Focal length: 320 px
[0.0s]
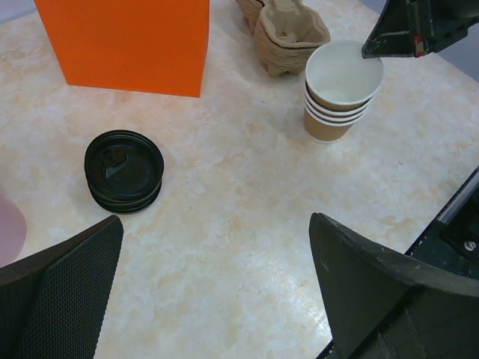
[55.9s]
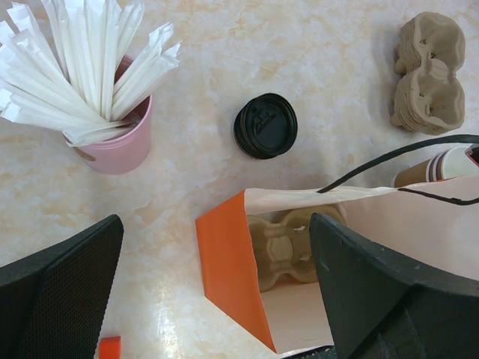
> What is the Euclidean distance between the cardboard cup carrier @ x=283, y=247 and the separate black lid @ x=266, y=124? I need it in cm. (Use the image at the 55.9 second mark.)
18.2
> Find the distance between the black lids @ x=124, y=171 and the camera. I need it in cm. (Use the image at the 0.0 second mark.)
39.4
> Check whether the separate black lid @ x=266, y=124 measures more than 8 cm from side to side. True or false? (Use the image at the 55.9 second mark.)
true
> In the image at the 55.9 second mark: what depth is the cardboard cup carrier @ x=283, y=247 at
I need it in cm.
45.4
